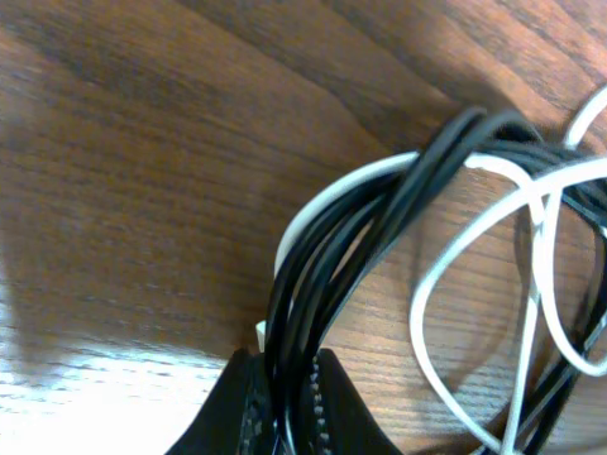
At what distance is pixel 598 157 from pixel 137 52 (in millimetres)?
131

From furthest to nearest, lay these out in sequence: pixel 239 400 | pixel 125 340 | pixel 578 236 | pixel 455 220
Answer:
1. pixel 578 236
2. pixel 455 220
3. pixel 125 340
4. pixel 239 400

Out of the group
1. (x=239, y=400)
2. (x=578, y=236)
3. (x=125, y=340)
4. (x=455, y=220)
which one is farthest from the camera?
(x=578, y=236)

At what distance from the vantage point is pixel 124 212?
0.082 metres

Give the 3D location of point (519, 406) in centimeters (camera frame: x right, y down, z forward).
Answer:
(7.7, 6.4, 14.9)

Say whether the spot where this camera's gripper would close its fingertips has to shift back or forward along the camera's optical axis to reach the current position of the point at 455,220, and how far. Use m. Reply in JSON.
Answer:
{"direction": "forward", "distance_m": 0.019}

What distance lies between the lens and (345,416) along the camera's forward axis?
64 millimetres

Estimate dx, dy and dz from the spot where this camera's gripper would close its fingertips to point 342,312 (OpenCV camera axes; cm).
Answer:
(1.5, -1.1, 1.4)

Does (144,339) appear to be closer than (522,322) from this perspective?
Yes

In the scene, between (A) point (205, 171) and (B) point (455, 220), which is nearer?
(A) point (205, 171)

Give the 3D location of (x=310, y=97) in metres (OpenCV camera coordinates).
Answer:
(0.001, -0.028, 0.090)

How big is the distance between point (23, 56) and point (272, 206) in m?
0.054

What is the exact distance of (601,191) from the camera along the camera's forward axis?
129 mm

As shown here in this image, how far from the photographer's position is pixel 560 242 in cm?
13.3

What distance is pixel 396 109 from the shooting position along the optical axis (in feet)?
0.322

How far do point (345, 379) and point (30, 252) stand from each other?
0.214 feet

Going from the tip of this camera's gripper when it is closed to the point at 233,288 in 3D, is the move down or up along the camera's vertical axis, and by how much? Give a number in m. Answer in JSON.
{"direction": "up", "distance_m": 0.020}

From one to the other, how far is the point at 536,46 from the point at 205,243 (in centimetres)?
9.8

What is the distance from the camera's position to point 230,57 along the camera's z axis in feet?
0.267

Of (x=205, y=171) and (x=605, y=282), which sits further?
(x=605, y=282)

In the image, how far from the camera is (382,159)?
100mm

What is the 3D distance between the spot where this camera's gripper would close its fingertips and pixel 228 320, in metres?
0.018

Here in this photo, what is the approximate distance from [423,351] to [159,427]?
7.6cm

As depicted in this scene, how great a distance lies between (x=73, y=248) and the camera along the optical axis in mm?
80

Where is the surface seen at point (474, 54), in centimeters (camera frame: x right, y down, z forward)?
(4.2, -4.2, 10.2)

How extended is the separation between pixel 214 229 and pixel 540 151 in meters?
0.091

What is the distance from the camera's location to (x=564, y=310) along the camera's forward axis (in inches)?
5.63
